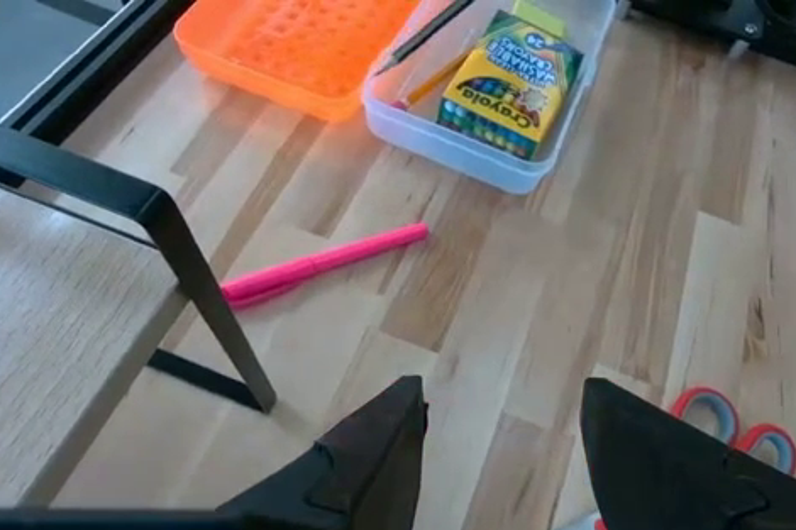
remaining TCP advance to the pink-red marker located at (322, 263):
224 mm
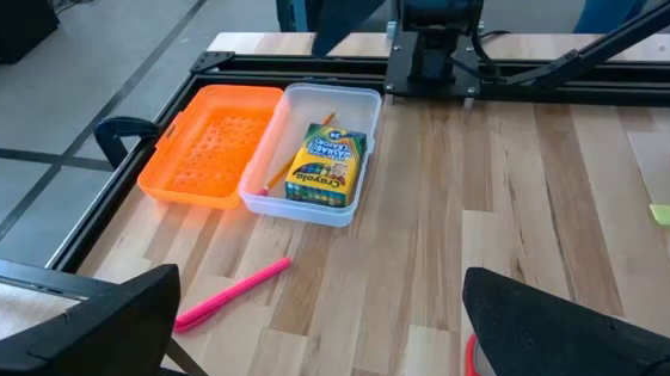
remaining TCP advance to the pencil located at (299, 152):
369 mm
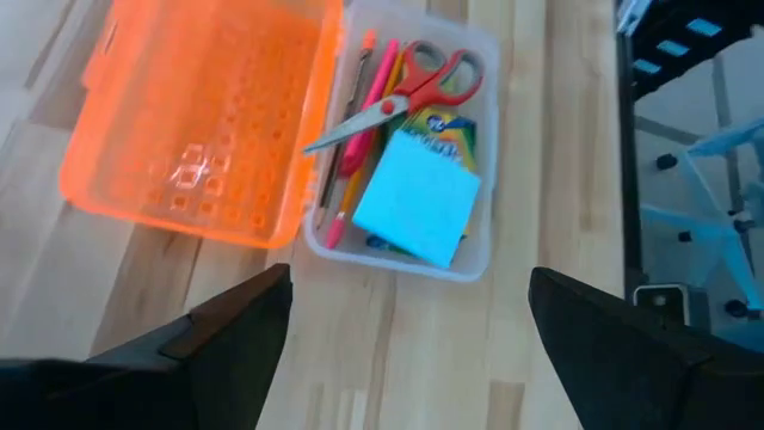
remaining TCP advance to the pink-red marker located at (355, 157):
200 mm
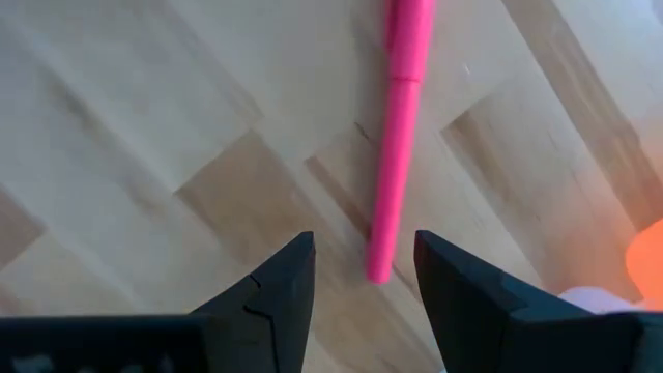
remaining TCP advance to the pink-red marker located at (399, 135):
21 mm
